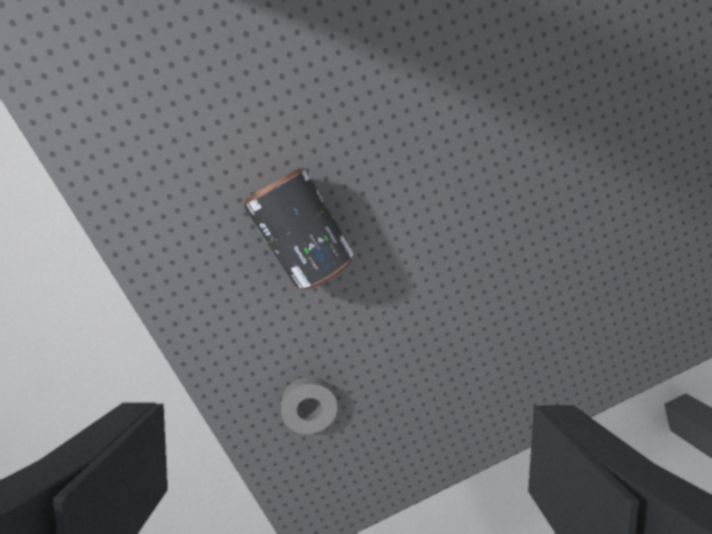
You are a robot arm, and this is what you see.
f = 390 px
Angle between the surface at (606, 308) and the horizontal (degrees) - 0 degrees
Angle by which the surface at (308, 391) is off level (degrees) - 1 degree
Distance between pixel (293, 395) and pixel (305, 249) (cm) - 20.0 cm
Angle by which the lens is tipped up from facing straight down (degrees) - 16 degrees
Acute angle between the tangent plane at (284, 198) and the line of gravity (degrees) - 83 degrees
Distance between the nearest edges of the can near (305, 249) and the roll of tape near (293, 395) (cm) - 13.0 cm
